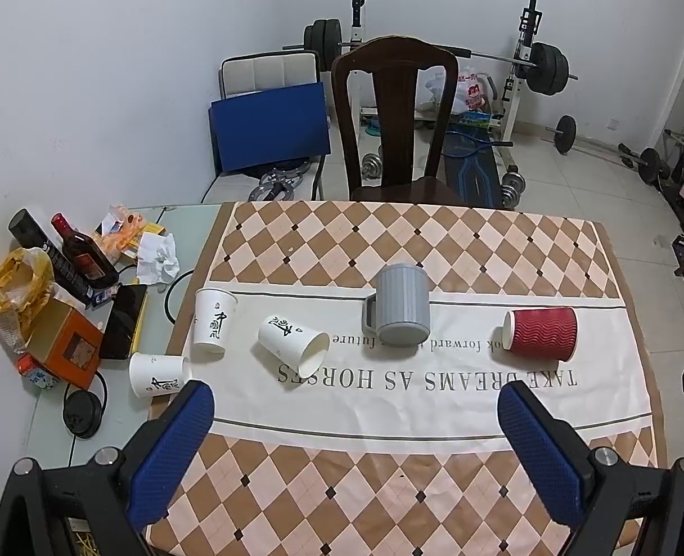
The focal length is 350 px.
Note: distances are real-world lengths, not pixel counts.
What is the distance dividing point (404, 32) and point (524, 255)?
1969mm

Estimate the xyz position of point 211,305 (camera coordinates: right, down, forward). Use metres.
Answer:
(-0.212, 0.045, 0.531)

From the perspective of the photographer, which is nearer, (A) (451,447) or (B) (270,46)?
(A) (451,447)

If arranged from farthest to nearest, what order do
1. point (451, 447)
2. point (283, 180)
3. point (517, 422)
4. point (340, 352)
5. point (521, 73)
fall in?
point (521, 73)
point (283, 180)
point (340, 352)
point (451, 447)
point (517, 422)

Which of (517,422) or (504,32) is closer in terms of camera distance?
(517,422)

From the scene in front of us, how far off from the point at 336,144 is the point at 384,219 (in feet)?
5.153

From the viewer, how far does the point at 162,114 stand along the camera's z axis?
0.886 metres

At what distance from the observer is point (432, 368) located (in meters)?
0.518

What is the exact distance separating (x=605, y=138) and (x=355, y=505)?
3171 millimetres

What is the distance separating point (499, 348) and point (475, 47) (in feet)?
7.256

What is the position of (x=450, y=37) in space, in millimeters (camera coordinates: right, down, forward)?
(703, -1600, 1801)

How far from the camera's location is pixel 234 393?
1.671 feet

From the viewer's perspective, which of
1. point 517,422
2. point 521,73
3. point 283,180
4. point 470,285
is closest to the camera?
point 517,422

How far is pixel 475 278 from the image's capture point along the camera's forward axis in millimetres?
611

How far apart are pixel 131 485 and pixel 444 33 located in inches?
98.48

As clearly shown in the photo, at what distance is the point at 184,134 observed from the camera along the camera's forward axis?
3.444 feet

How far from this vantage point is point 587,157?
2.143 metres

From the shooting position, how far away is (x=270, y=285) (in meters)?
0.628

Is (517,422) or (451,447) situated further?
(451,447)

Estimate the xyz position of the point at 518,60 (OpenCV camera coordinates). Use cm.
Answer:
(105.3, -132.1, 158.1)

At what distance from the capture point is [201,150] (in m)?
1.198

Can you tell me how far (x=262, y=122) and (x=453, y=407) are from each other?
47.82 inches

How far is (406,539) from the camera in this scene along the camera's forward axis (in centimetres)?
36.7
